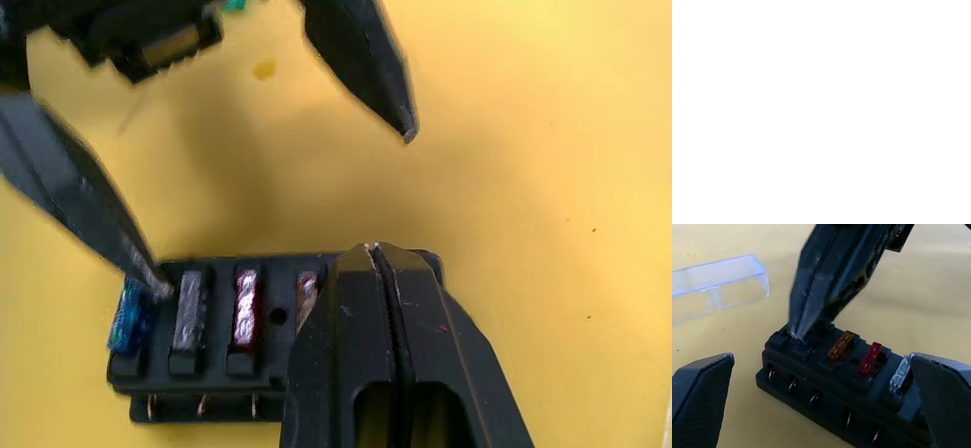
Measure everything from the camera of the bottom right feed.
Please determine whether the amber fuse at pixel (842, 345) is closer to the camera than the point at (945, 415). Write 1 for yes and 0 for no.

0

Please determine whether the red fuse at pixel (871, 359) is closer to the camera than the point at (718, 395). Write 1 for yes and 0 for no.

0

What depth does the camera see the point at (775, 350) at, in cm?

13.7 centimeters.

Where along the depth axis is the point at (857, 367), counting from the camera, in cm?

13.6 centimeters.

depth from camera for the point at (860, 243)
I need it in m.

0.111 meters.

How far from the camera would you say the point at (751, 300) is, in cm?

21.2 centimeters.

